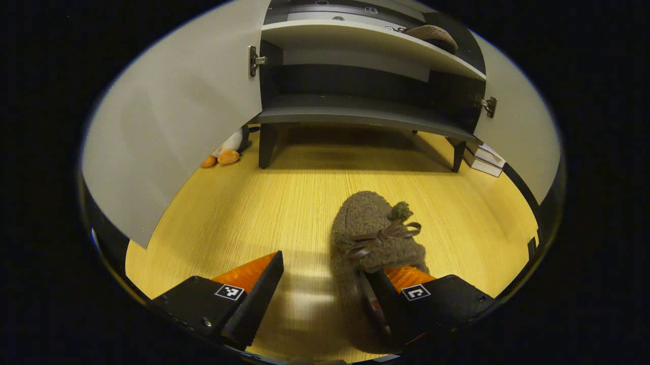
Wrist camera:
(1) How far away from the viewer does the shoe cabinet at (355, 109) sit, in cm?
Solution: 24.8 centimeters
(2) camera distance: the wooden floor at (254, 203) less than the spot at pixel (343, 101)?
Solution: yes
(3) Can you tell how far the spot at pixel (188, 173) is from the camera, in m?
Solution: 0.085 meters
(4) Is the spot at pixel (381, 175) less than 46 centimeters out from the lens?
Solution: yes
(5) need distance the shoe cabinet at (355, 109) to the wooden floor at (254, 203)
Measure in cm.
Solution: 24.3 centimeters
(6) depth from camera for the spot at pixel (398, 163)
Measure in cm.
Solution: 32.6 centimeters
